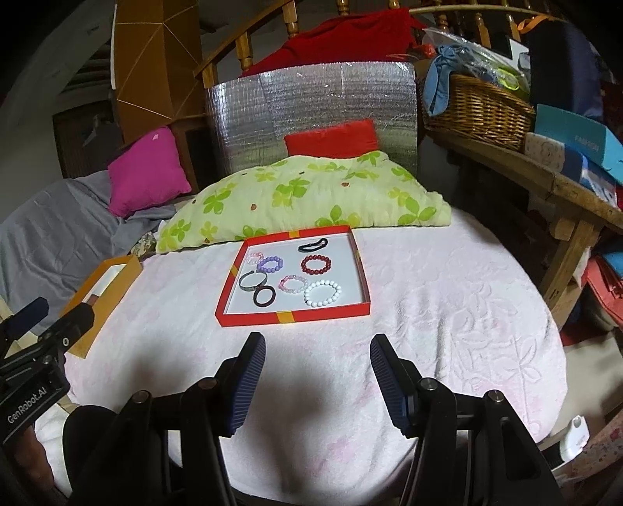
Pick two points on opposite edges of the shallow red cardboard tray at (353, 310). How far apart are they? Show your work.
Real size ≈ 28.1 cm
Edges: (224, 284), (363, 269)
Size in pixels = √((363 - 224)² + (284 - 269)²) = 140 px
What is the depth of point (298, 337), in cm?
36.5
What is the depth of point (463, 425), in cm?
6.2
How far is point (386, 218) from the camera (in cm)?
59.0
